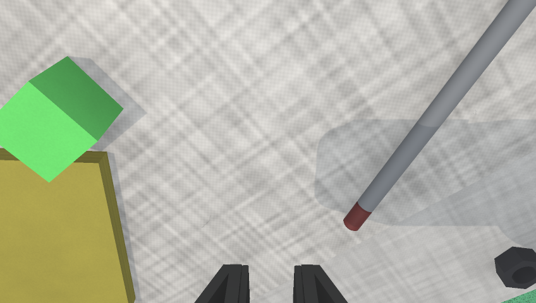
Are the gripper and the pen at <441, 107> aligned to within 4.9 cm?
no
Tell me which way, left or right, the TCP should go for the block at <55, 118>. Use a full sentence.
Aligning the TCP with the block at <55, 118> requires a shift to the left.
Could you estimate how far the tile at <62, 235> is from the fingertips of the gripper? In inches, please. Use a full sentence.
The tile at <62, 235> sits 5.2 in from the gripper's fingertips.
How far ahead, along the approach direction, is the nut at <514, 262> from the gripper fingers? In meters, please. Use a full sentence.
In the pointing direction, the distance still to close between the jaws and the nut at <514, 262> is 0.076 m.
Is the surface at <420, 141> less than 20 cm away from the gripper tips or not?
yes
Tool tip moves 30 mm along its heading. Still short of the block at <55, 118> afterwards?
yes
